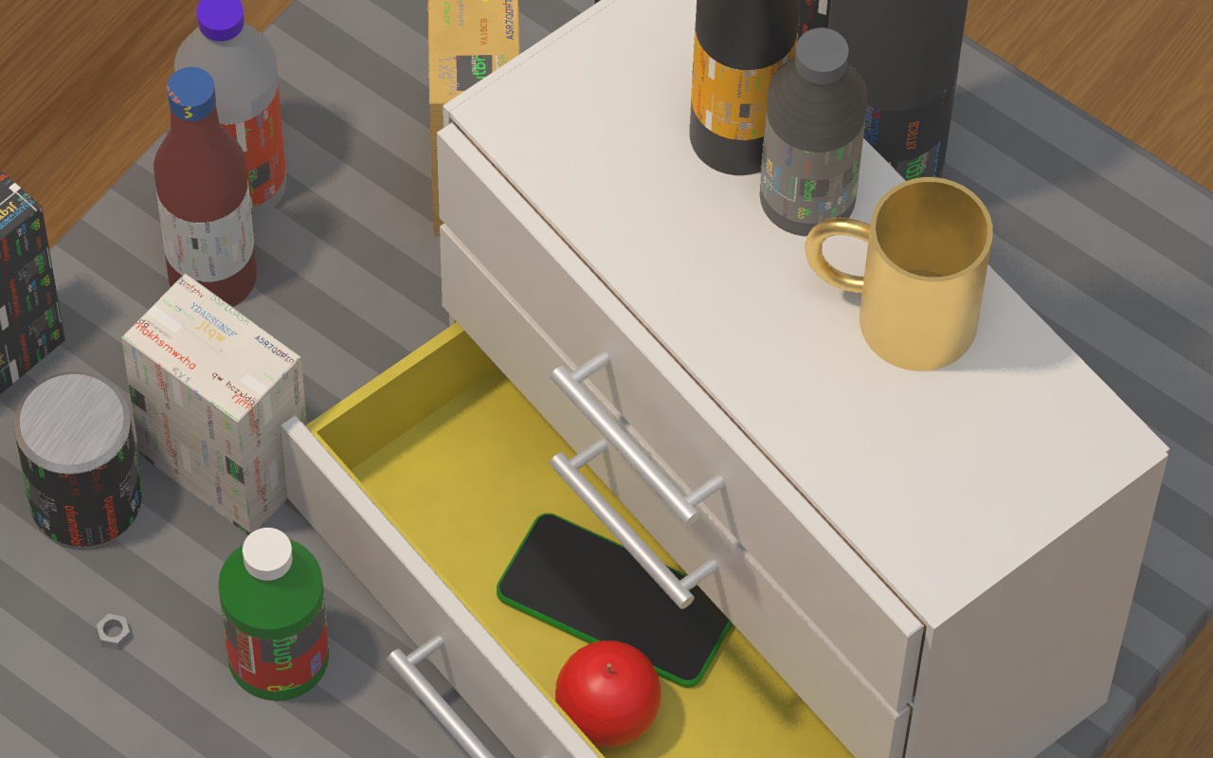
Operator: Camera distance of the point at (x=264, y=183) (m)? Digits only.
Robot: 3.13
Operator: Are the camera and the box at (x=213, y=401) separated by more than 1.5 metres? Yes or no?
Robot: yes
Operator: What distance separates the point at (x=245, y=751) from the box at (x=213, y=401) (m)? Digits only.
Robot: 0.23
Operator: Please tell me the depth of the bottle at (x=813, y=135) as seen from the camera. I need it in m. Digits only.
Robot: 2.67
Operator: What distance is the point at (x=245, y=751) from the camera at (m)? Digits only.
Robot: 2.96
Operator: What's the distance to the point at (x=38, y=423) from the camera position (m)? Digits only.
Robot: 2.95
